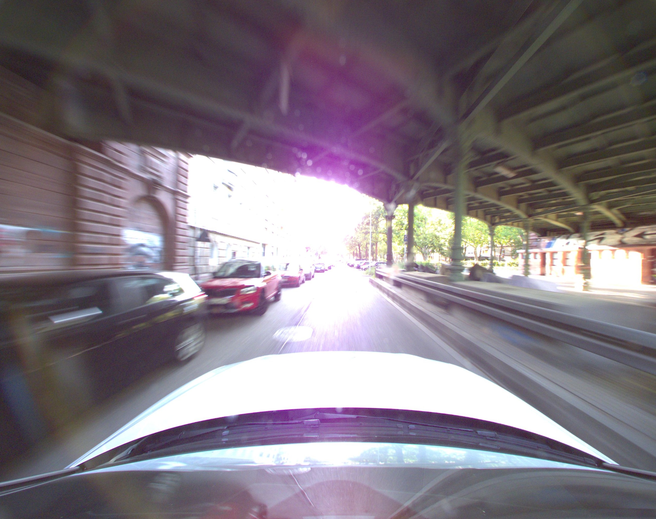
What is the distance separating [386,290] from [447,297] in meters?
4.93

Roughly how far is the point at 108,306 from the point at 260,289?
3.74 meters

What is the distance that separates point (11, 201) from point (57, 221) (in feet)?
3.14

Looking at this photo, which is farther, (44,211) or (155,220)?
(155,220)

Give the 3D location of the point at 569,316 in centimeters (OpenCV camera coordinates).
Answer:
(241, 59, 250)

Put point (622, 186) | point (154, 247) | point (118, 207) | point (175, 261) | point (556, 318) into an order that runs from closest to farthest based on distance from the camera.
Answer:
point (556, 318), point (118, 207), point (154, 247), point (175, 261), point (622, 186)

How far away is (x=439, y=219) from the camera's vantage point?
30.6 m

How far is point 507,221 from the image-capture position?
2031cm

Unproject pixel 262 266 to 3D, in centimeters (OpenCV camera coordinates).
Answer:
(-223, 28, 777)

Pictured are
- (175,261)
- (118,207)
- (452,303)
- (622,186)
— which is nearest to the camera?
(452,303)

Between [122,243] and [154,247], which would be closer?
[122,243]

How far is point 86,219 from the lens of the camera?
6961 millimetres

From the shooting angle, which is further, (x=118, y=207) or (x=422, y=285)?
(x=118, y=207)

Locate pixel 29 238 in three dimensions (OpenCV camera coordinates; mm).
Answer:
(-7162, -460, 5811)

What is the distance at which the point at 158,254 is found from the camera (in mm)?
10583

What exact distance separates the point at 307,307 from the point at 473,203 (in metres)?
17.2

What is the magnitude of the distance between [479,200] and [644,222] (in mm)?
21637

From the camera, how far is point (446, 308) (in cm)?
588

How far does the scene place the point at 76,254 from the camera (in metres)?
6.78

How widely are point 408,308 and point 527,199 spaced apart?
1549cm

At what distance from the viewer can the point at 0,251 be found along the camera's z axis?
210 inches

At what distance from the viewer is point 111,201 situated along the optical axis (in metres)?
7.73

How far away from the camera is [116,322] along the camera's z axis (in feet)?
8.63
